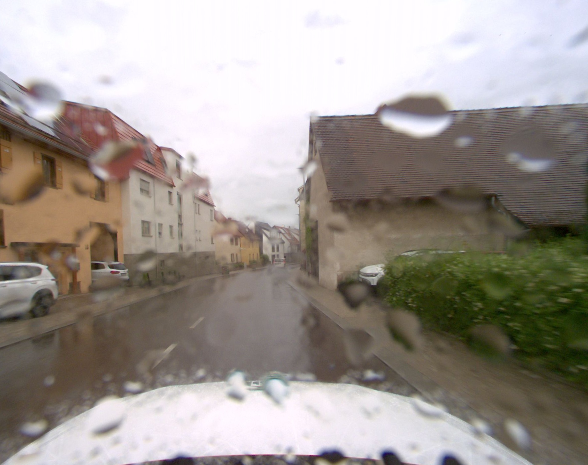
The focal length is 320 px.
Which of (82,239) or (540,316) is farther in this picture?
(82,239)

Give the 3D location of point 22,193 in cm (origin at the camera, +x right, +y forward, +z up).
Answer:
(-1095, 1186, 156)

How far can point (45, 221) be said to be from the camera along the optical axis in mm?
13034

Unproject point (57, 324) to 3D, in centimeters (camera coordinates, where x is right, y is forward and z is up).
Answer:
(-635, 775, -242)

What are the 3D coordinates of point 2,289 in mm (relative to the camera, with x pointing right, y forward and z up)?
(-7677, 7493, -1447)

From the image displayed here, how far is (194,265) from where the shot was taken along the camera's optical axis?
31.9 metres

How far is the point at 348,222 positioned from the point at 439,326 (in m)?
8.87

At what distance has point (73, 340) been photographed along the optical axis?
13997 mm

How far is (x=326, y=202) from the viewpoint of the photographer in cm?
1652

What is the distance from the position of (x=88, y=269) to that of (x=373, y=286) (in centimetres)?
1429

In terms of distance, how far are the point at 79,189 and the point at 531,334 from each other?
18.2m

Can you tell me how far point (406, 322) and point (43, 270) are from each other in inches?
417

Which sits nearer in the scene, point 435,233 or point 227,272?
point 435,233

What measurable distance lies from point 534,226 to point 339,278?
24.1 feet

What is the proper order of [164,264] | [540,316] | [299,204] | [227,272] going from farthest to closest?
[299,204] → [227,272] → [164,264] → [540,316]

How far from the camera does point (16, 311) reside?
7849 mm

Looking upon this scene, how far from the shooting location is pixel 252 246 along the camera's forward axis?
66305 millimetres

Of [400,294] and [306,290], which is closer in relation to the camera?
[400,294]

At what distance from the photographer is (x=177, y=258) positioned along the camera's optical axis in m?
27.2

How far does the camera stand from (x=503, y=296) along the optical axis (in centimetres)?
455

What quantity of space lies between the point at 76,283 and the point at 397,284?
1458 cm

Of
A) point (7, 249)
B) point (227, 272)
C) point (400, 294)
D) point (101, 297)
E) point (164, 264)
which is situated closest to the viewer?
point (400, 294)

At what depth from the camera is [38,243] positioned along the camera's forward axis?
12004 mm
